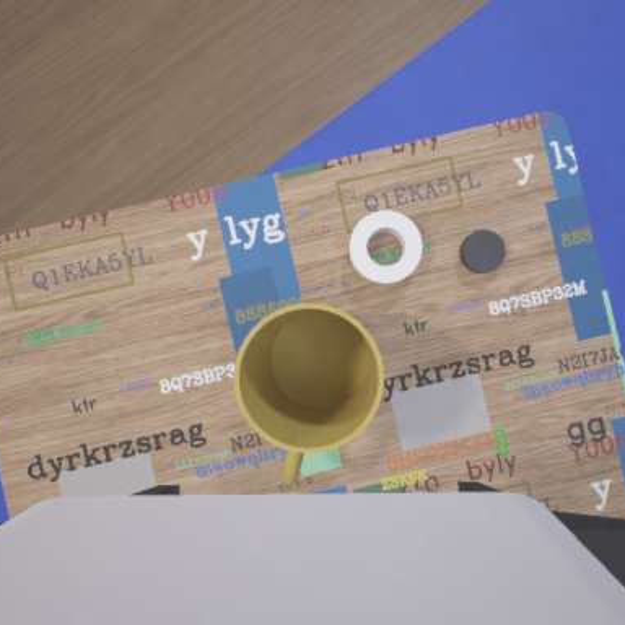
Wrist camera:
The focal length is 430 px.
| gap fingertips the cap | 27.2 centimetres. |
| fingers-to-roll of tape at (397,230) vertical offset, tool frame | Up by 12.4 centimetres. |
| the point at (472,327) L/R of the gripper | Right. |
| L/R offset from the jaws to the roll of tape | Right by 4.8 centimetres. |
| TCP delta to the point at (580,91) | Right by 21.0 centimetres, up by 24.8 centimetres, forward by 23.6 centimetres. |
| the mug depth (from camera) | 36.2 centimetres. |
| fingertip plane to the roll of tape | 21.1 centimetres. |
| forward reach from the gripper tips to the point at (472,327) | 22.9 centimetres. |
